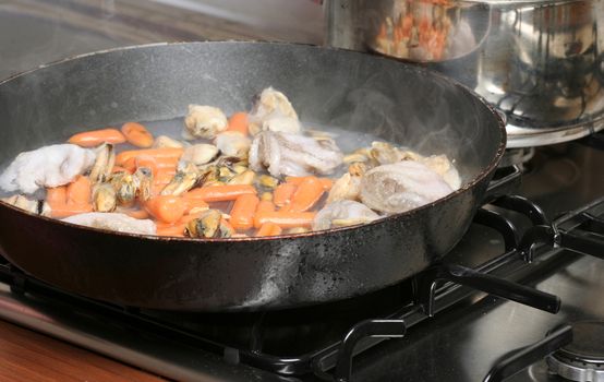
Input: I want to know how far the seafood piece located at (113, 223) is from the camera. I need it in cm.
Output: 85.2 centimetres.
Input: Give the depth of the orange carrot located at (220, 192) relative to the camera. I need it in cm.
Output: 94.3 centimetres.
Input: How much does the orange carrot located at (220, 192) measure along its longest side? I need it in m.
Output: 0.043 metres.
